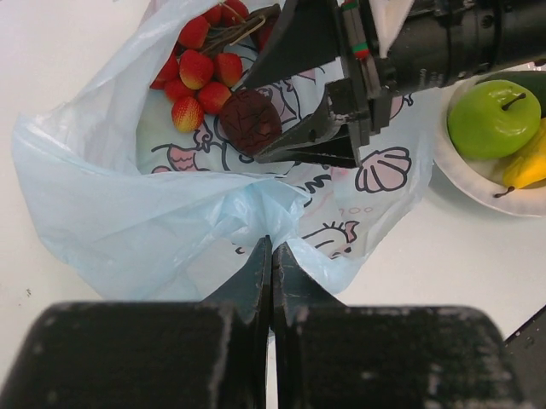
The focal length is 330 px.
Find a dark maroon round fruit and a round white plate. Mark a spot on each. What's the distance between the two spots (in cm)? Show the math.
Dark maroon round fruit: at (251, 123), depth ≈ 34.3 cm
Round white plate: at (476, 178), depth ≈ 34.5 cm
Gap across the image ≈ 24.1 cm
Depth gap = 34.5 − 34.3 = 0.2 cm
Total distance = √(gap across the image² + depth gap²) = √(24.1² + 0.2²) = 24.1 cm
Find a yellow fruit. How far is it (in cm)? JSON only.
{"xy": [525, 169], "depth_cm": 33.2}
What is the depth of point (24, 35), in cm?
43.1
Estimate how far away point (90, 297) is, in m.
0.34
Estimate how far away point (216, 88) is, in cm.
38.0
